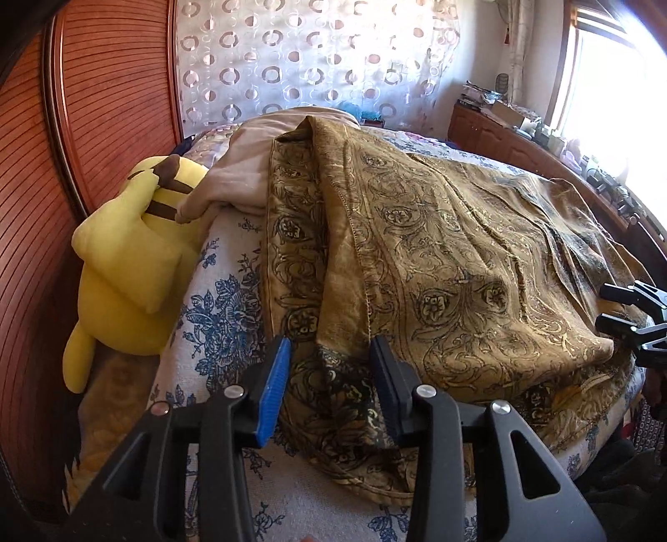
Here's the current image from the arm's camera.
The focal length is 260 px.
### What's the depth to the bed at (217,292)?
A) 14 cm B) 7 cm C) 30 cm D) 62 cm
A) 14 cm

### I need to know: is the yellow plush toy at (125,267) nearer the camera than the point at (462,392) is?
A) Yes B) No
B) No

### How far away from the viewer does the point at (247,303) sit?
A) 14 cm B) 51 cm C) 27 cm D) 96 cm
A) 14 cm

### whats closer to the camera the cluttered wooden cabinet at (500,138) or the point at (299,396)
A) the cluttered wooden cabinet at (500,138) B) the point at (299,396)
B) the point at (299,396)

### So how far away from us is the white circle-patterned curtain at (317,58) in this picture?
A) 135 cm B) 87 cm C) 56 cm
A) 135 cm

